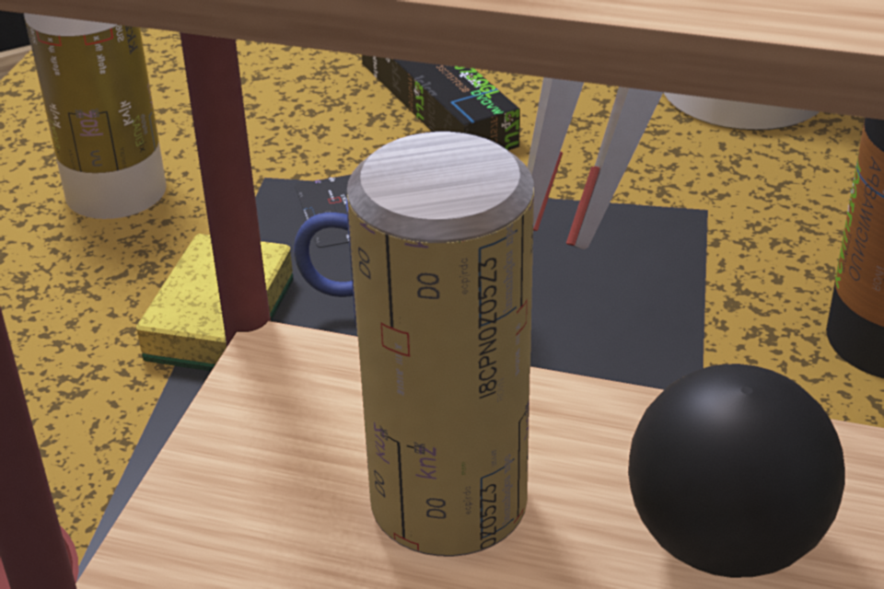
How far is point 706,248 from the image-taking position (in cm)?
100.4

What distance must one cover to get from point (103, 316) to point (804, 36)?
0.758m

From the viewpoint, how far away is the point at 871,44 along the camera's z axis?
0.261m

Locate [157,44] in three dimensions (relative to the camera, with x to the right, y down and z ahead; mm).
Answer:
(-254, -222, 1265)

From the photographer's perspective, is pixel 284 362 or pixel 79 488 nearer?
pixel 284 362

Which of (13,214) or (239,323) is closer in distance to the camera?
(239,323)

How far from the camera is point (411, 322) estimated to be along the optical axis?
0.402m

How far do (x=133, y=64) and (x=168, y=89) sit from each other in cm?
20.5

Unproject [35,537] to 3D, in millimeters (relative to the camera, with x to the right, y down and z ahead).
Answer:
(-118, 71, 413)

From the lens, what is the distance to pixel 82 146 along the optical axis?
1012mm

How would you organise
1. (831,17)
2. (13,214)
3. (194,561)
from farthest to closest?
(13,214) → (194,561) → (831,17)

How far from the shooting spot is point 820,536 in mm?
430

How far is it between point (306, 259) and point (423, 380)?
0.515 meters

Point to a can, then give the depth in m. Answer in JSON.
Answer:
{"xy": [444, 338], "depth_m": 0.403}

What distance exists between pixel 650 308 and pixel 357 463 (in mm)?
484

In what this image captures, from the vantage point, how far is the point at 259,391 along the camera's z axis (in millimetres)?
531

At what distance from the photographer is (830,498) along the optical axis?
424 millimetres

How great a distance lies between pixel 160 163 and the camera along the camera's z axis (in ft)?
3.486
